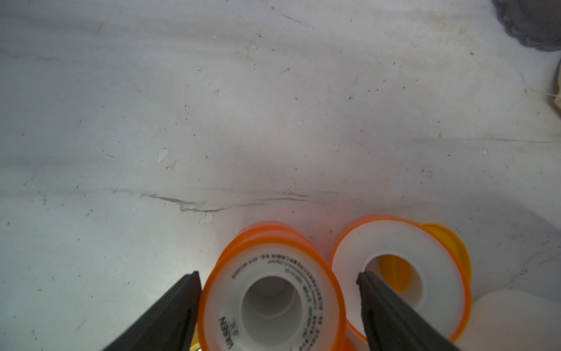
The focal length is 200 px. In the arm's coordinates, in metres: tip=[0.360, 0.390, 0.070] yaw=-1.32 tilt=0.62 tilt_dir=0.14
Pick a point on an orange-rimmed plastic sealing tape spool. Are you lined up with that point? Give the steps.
Orange-rimmed plastic sealing tape spool: at (273, 261)
Going straight down, the gripper lands at: (277, 281)
Offset right in the image: about -0.002 m
Offset up in the image: about 0.009 m
Image right, in the arm's axes = (cos(yaw), sin(yaw)) = (cos(-1.32), sin(-1.32)) = (0.248, -0.969)
Image up, in the arm's axes = (-sin(yaw), cos(yaw)) = (0.969, 0.248)
Move = offset right * image right + offset up * image up = -0.002 * (0.248, -0.969) + 0.009 * (0.969, 0.248) = (0.008, 0.004) m
New position = tip + move = (0.360, 0.390) + (0.008, 0.004) = (0.368, 0.394) m
Length of the move = sqrt(0.008^2 + 0.004^2) = 0.009 m
Lined up (within 0.02 m)? 0.009 < 0.02, so yes
